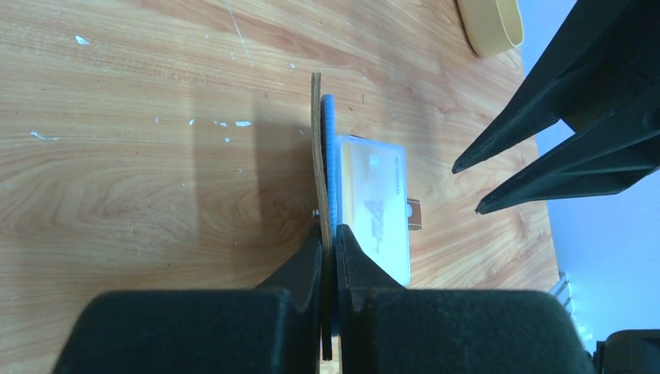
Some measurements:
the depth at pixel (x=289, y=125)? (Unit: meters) 0.191m.
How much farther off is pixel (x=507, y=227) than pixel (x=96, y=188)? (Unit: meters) 0.299m.
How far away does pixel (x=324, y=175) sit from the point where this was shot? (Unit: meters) 0.129m.
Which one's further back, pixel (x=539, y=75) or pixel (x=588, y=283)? Pixel (x=588, y=283).
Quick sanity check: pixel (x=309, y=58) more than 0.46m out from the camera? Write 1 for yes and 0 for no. 0
